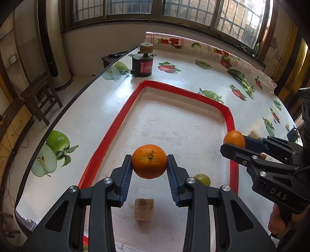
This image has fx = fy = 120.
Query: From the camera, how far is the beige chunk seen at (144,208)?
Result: The camera is 11 centimetres from the beige chunk seen at (144,208).
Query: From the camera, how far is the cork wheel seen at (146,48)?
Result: The camera is 25 centimetres from the cork wheel seen at (146,48).
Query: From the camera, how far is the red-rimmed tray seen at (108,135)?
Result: The camera is 16 centimetres from the red-rimmed tray seen at (108,135).
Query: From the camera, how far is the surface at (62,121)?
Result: The camera is 17 centimetres from the surface at (62,121).
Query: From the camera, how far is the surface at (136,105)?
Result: The camera is 23 centimetres from the surface at (136,105).
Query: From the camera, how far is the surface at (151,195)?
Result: The camera is 14 centimetres from the surface at (151,195).
